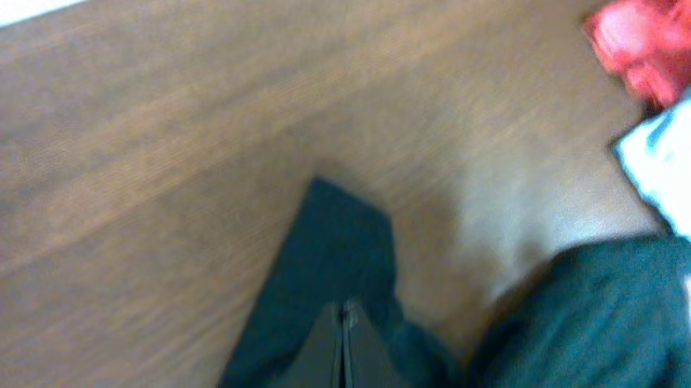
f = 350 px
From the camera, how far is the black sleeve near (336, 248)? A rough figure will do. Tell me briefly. It's roughly 242 millimetres from the lens.
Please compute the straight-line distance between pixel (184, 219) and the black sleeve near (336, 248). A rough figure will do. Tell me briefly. Roughly 102 millimetres.
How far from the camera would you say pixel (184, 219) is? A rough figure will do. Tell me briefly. The camera is 227 millimetres from pixel (184, 219).
